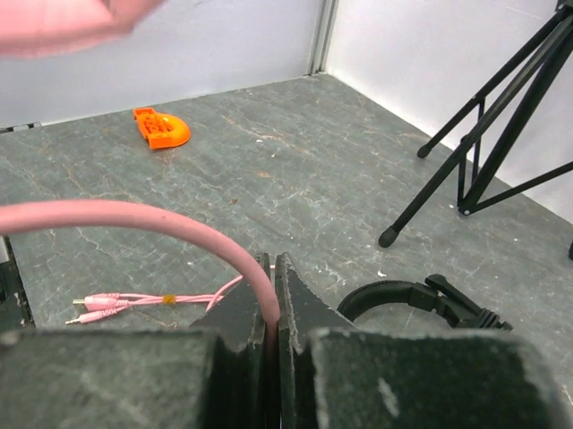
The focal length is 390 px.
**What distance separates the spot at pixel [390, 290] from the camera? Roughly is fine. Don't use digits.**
Forty-one centimetres

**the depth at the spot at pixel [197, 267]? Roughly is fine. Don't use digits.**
Forty-four centimetres

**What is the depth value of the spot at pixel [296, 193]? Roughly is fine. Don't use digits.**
Fifty-seven centimetres

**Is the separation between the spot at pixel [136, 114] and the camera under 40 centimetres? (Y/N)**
N

